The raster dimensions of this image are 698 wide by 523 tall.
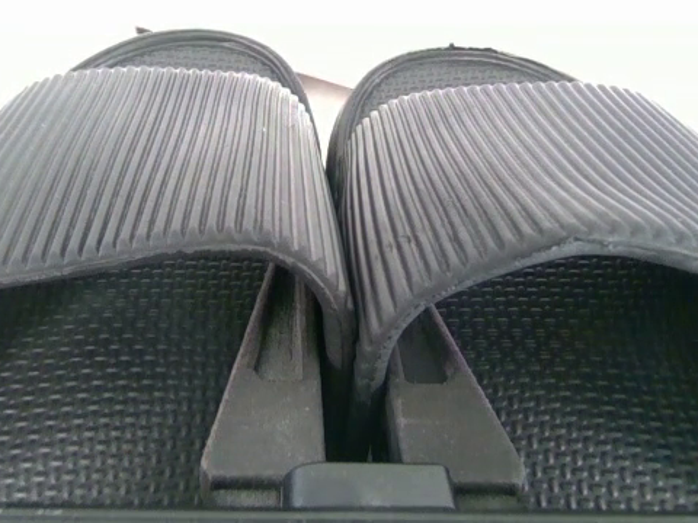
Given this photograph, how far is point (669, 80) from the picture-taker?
0.442 metres

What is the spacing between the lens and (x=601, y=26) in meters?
0.419

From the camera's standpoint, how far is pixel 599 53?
43.7 cm

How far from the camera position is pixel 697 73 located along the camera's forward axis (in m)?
0.434

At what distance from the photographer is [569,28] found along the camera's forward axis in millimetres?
425

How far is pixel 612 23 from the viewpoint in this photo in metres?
0.415

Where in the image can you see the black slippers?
[173,160]
